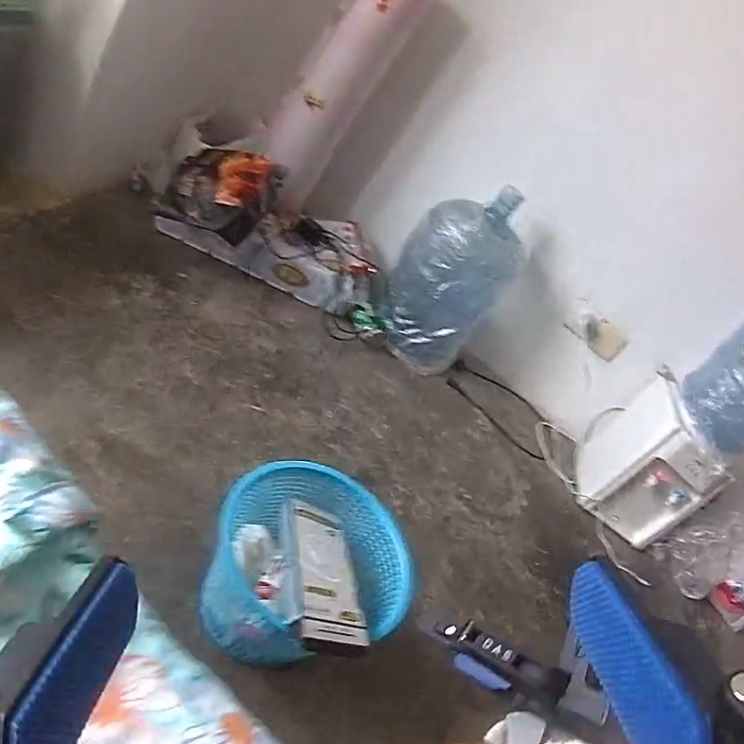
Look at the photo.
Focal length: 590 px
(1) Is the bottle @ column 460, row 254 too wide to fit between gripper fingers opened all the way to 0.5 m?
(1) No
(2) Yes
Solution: 1
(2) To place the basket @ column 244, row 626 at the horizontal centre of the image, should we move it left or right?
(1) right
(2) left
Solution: 1
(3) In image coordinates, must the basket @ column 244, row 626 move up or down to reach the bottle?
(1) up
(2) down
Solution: 1
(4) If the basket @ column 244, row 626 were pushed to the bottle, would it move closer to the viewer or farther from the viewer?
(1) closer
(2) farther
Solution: 2
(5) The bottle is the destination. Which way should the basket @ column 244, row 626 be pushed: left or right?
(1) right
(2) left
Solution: 1
